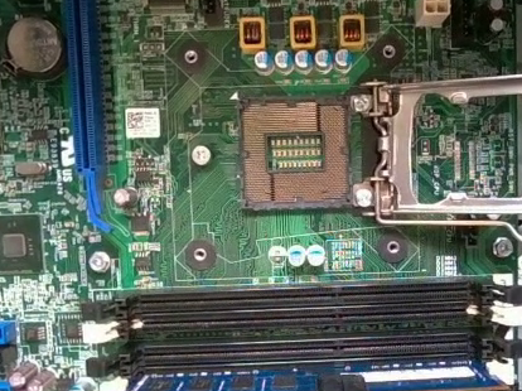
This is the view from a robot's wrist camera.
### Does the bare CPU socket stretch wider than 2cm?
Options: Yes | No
Yes

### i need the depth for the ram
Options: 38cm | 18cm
18cm

